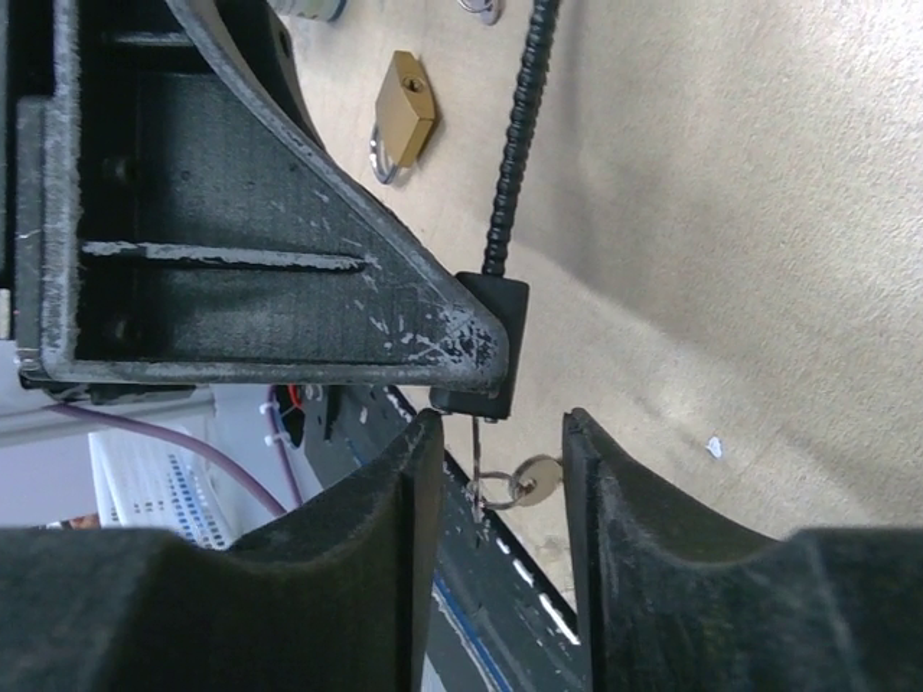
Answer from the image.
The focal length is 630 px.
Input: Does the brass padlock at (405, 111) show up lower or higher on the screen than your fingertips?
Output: Higher.
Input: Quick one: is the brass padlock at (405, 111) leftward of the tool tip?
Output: Yes.
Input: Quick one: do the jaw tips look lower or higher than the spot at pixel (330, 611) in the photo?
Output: Higher.
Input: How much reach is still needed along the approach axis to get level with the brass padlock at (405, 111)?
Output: 15.7 centimetres.
